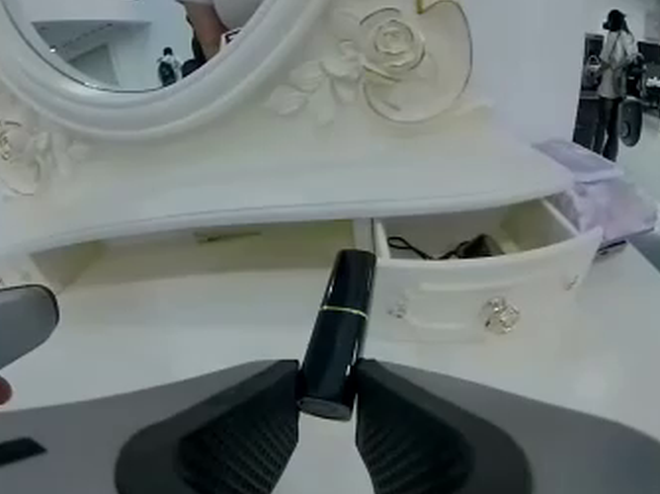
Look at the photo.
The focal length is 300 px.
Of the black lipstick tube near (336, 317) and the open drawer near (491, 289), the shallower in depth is the black lipstick tube.
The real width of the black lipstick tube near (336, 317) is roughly 0.021 metres.
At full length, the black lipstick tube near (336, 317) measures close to 0.072 metres.
